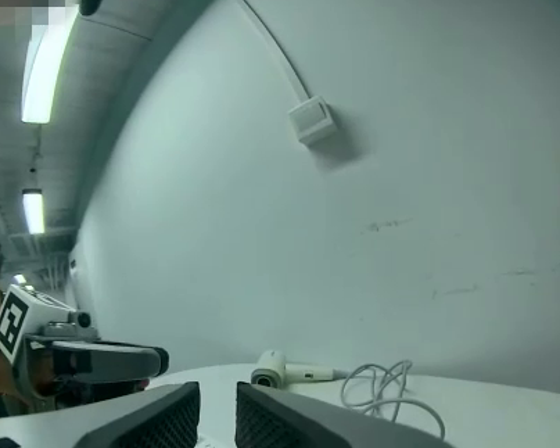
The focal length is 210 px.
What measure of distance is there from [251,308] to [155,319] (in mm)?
663

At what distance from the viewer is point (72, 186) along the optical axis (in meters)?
1.692

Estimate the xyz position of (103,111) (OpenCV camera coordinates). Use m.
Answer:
(-1.287, -0.992, 1.249)

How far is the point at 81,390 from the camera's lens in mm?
91

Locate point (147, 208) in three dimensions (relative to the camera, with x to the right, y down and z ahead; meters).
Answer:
(-0.632, -0.102, 0.901)

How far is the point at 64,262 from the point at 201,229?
3.823m

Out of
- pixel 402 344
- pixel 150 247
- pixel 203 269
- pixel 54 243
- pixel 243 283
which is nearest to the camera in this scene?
pixel 402 344

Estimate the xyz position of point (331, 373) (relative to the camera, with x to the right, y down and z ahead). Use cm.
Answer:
(13.3, 31.5, 39.4)

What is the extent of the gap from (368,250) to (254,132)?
423mm

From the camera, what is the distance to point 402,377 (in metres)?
0.343

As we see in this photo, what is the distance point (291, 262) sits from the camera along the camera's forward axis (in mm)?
526

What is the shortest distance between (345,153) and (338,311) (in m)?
0.345

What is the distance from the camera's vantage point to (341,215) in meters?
0.475

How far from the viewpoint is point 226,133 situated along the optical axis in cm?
64.8

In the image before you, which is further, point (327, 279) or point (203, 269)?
point (203, 269)

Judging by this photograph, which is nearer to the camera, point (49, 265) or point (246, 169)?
point (246, 169)

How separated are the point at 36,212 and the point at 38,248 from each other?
5.116 feet

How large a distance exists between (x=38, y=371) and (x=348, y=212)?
543 mm

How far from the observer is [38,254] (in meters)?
2.047

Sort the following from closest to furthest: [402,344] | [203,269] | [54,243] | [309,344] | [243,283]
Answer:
[402,344] < [309,344] < [243,283] < [203,269] < [54,243]

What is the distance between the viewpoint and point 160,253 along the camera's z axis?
2.747ft

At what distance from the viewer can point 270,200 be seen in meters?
0.563

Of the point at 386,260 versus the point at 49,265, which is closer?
the point at 386,260
